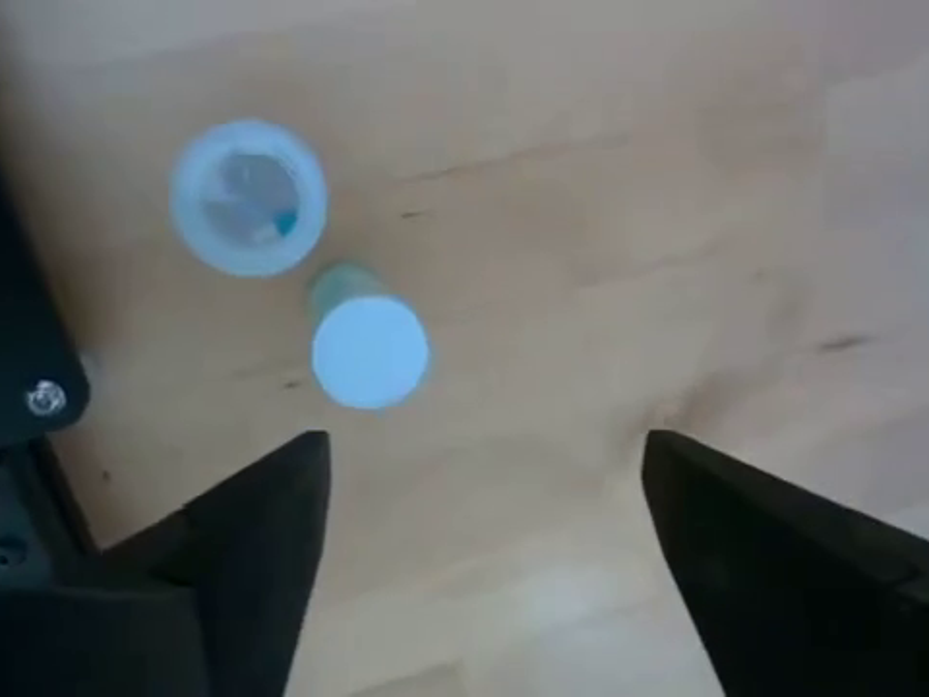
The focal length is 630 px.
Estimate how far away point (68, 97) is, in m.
0.167
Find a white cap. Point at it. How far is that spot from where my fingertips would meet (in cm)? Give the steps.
Where the fingertips would meet: pixel (479, 464), depth ≈ 11.0 cm
White cap: pixel (368, 353), depth ≈ 14.1 cm
Ahead = object depth − fingertip depth = 14.1 − 11.0 = 3.1 cm
Right of the fingertips ≈ -2.2 cm
Down from the fingertips ≈ -1.9 cm
Total distance = √(ahead² + right² + down²) = √(3.1² + (-2.2)² + (-1.9)²) = 4.2 cm
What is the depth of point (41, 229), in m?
0.175
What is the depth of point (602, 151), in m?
0.202
